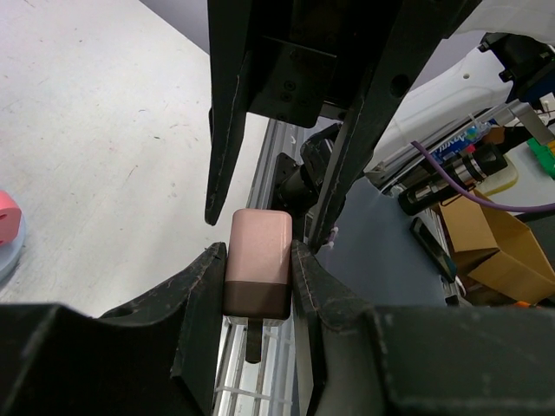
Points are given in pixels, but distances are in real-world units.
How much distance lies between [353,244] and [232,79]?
0.53 m

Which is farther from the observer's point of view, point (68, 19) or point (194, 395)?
point (68, 19)

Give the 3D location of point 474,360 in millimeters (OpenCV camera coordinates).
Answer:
(18, 13, 30)

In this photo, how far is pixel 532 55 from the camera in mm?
374

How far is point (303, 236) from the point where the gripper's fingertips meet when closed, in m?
0.39

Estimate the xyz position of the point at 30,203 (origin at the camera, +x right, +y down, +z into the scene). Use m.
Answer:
(-0.224, -0.007, 0.314)

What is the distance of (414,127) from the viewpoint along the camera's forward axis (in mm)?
428

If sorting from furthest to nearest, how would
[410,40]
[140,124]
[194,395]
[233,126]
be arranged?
[140,124]
[233,126]
[410,40]
[194,395]

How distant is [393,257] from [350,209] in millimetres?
136

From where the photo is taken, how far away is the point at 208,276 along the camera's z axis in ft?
0.34

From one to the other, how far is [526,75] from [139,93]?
482mm

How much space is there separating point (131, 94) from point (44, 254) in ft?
0.84

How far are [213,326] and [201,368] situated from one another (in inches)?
0.78

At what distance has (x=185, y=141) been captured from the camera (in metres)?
0.48

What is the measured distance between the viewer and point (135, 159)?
0.41 meters

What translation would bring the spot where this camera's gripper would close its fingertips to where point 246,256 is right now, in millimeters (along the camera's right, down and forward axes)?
(-4, 1, -15)

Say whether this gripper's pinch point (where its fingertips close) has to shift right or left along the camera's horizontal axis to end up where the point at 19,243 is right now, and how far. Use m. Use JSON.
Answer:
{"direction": "left", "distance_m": 0.194}

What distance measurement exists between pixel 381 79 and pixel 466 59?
363mm

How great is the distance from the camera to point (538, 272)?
1.09 meters

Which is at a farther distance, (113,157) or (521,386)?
(113,157)

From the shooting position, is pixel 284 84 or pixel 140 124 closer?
pixel 284 84

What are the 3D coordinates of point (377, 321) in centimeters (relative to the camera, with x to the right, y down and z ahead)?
(1.0, 1.1, 3.3)

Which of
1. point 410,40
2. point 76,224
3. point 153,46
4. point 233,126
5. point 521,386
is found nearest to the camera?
point 521,386

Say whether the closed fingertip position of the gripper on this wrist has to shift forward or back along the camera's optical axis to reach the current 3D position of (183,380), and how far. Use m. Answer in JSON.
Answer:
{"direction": "back", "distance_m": 0.082}

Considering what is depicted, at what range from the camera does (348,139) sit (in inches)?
5.58

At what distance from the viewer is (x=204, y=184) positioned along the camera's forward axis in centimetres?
46.8

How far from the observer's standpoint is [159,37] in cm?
56.7
